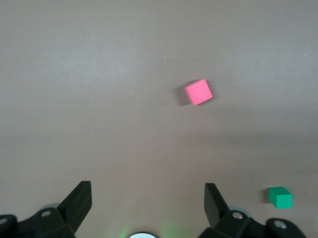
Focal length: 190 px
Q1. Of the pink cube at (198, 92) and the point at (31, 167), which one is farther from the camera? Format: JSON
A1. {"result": "point at (31, 167)"}

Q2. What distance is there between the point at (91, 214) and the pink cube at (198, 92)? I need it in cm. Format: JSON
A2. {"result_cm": 58.4}

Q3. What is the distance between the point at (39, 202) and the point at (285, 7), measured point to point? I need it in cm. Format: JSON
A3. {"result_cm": 104.7}

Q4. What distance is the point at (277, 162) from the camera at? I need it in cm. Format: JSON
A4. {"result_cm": 65.3}

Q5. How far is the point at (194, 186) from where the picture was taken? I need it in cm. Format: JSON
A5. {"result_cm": 67.7}

